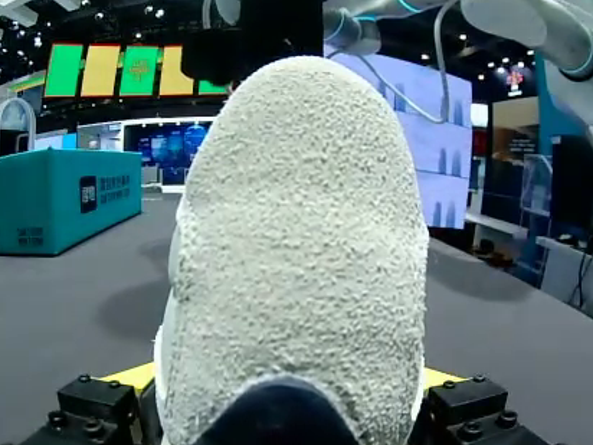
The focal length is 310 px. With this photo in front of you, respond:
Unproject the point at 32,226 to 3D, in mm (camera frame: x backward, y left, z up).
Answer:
(-291, 349, 6)

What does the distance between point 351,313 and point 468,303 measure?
248 mm

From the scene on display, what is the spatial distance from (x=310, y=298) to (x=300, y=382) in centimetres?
1.9

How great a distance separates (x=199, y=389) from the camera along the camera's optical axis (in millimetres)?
60

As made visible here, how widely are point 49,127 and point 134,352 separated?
6600mm

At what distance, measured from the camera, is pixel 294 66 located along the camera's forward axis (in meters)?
0.080

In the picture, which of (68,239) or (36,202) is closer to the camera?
(36,202)

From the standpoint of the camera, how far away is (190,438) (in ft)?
0.184

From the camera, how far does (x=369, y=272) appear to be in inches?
2.64

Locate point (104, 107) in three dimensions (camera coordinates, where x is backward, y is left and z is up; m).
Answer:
(-4.768, 3.681, 2.343)

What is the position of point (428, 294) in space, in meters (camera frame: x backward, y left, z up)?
(-0.273, -0.129, -0.068)

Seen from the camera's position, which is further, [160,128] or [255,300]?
[160,128]

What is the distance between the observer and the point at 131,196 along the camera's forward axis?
58.6 centimetres

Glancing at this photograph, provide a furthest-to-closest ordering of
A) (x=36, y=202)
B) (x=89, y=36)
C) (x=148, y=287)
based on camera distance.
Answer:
1. (x=89, y=36)
2. (x=36, y=202)
3. (x=148, y=287)

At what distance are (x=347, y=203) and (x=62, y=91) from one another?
6371mm

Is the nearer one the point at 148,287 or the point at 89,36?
the point at 148,287

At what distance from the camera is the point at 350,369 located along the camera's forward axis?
6.2cm

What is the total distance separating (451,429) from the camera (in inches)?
2.22

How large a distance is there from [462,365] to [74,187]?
48.7 cm

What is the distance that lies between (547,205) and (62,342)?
2.471 m

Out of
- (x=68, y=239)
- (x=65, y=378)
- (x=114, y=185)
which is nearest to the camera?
(x=65, y=378)

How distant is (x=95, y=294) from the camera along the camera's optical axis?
0.730 feet

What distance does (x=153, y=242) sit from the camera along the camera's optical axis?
40.6 cm
